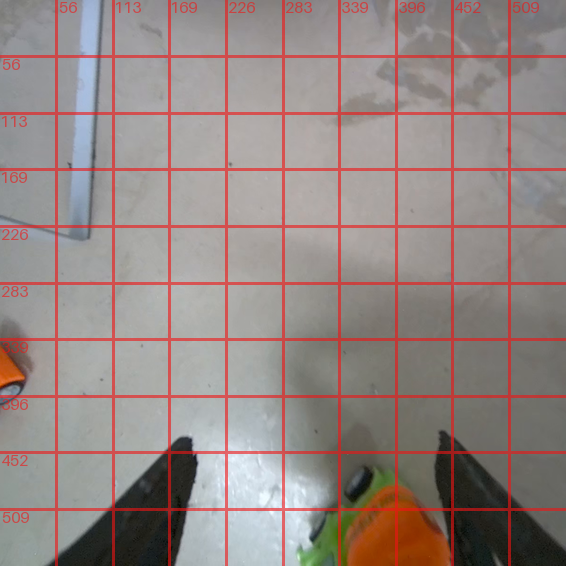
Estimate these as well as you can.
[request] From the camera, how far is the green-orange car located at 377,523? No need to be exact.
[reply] The depth is 9 cm.
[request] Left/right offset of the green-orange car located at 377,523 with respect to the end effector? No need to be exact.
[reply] Maybe 2 cm right.
